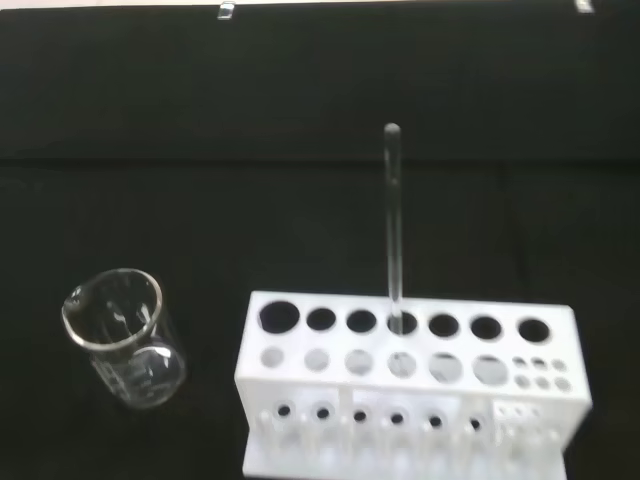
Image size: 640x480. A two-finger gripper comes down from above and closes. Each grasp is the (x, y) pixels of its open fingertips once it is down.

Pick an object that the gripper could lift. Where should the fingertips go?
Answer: [[65, 359], [180, 300]]

